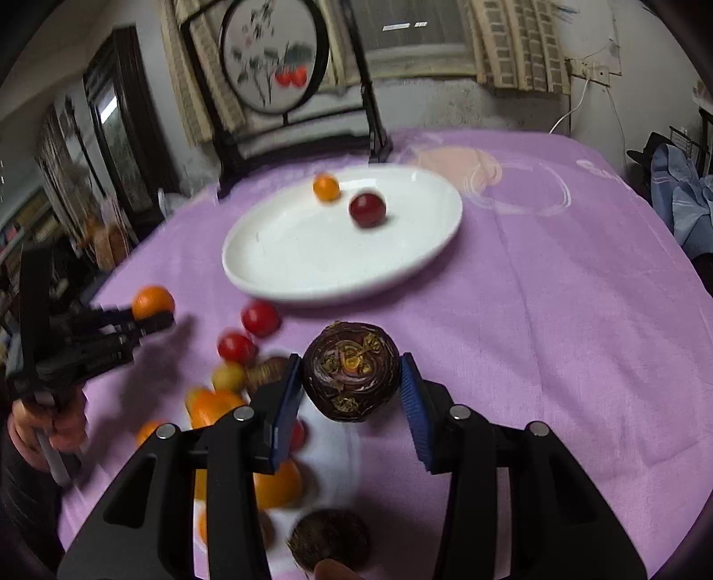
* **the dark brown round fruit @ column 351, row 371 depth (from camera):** 10.5 cm
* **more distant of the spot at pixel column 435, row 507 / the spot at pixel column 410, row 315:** the spot at pixel column 410, row 315
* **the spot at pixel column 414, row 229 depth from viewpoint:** 26.7 cm
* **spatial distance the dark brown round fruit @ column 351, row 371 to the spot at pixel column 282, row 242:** 23.3 cm
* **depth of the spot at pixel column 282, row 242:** 30.5 cm
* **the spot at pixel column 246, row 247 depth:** 29.5 cm
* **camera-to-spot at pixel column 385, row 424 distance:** 14.6 cm
